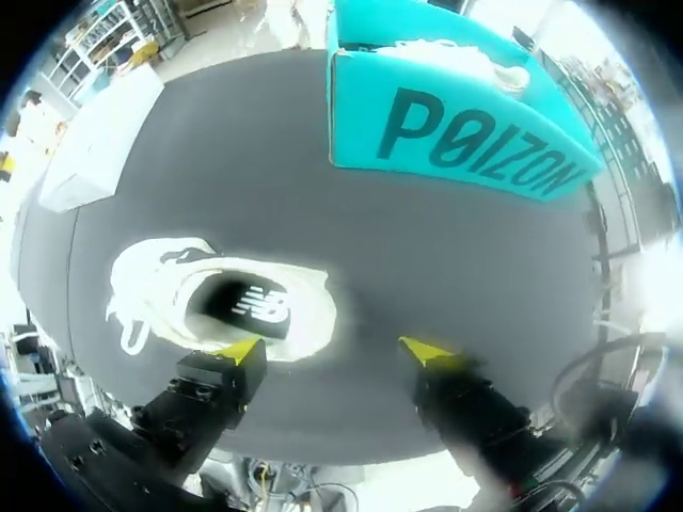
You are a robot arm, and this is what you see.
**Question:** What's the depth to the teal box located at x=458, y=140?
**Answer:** Approximately 0.180 m.

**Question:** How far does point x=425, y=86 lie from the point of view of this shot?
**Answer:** Approximately 0.124 m.

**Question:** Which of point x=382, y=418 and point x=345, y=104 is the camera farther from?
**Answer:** Point x=382, y=418.

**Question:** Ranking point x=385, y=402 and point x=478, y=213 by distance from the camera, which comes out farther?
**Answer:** Point x=478, y=213.

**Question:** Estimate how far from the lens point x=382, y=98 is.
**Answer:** Approximately 0.144 m.

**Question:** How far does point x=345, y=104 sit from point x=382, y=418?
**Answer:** Approximately 0.331 m.

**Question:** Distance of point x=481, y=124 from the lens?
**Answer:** Approximately 0.148 m.

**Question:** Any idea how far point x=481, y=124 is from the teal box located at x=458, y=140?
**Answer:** Approximately 0.034 m.

